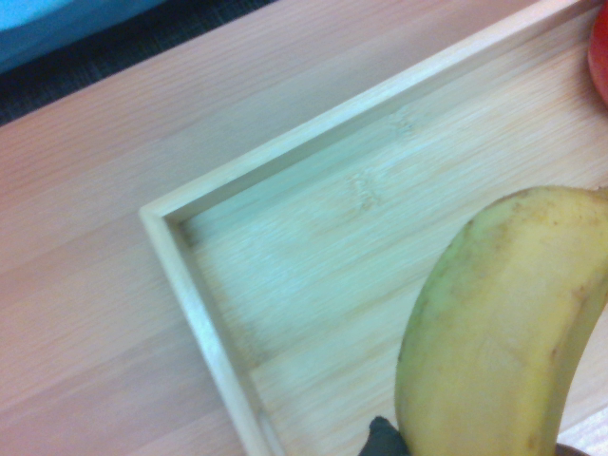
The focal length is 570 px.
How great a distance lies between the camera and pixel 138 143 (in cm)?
34.4

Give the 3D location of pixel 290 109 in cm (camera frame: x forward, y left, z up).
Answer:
(34.6, 0.9, 6.8)

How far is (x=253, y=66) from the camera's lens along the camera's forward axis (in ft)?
1.15

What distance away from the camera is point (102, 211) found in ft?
1.11

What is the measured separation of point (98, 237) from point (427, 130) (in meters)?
0.20

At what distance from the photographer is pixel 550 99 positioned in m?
0.33

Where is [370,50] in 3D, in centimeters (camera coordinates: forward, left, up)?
(34.9, -3.9, 10.4)

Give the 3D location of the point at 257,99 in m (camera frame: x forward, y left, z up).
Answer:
(0.347, 0.029, 0.074)

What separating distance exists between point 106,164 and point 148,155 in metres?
0.03

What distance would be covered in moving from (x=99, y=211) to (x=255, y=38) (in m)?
0.14

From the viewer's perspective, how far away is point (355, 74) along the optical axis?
34.7 centimetres

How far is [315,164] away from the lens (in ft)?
1.07

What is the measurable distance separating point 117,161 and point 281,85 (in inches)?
4.24

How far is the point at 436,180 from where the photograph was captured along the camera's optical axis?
12.75 inches

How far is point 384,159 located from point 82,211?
178 millimetres

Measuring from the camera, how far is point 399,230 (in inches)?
12.59

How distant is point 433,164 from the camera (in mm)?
325

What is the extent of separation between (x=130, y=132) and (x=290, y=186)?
0.10 meters
